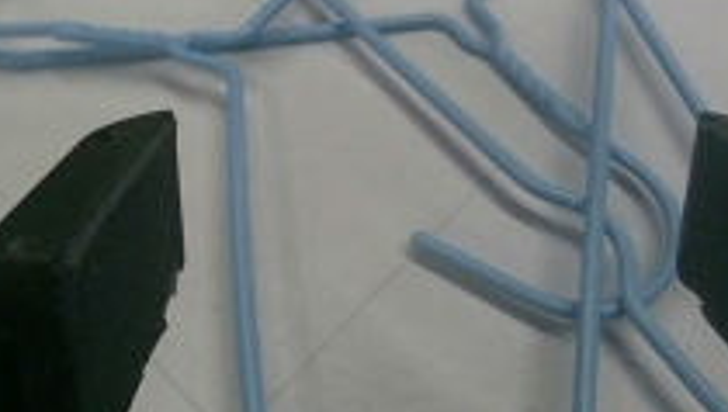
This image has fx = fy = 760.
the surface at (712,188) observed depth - 9.1 centimeters
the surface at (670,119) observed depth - 19.9 centimeters
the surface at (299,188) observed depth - 19.4 centimeters
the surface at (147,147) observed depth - 8.7 centimeters
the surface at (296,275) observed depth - 18.2 centimeters
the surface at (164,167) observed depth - 9.2 centimeters
